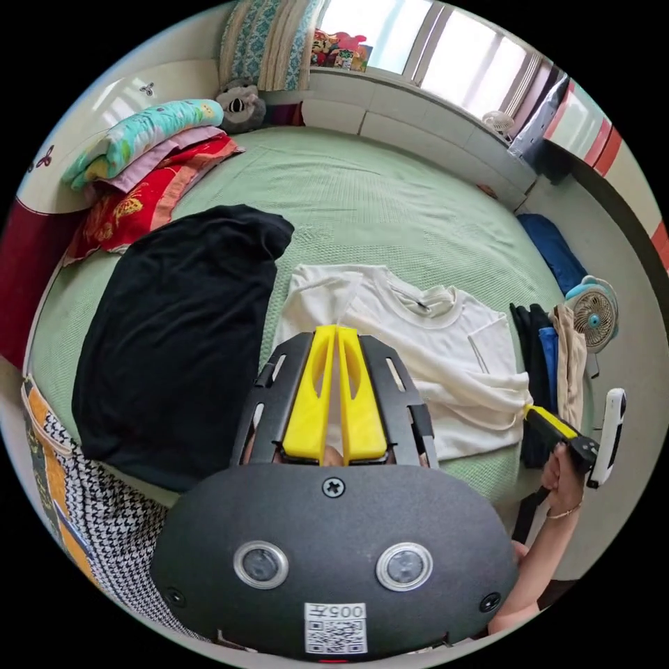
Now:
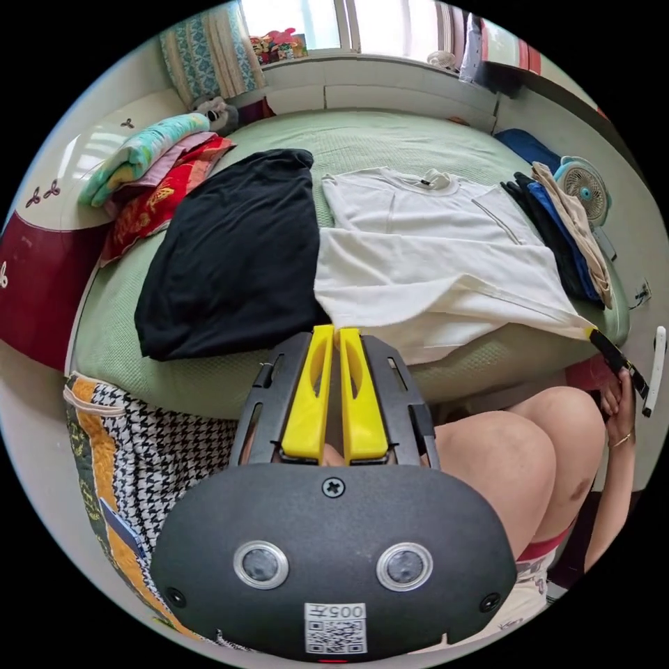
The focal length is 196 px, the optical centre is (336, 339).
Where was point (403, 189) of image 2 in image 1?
[390, 311]
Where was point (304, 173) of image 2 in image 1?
[265, 271]
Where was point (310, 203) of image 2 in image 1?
[255, 331]
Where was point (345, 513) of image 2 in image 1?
on the gripper
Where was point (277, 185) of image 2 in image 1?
[225, 282]
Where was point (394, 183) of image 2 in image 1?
[383, 299]
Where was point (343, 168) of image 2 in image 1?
[329, 252]
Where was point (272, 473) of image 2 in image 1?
on the gripper
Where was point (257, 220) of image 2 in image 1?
[184, 345]
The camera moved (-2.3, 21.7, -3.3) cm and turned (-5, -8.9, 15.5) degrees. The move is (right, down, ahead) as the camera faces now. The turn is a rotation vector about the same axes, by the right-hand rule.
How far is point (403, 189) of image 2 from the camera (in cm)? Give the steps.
Same point in image 1: (390, 311)
Lens distortion: too large to triangulate
Estimated depth ≈ 32.9 cm
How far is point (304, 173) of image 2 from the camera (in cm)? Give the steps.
Same point in image 1: (265, 271)
Lens distortion: too large to triangulate
Estimated depth ≈ 28.0 cm
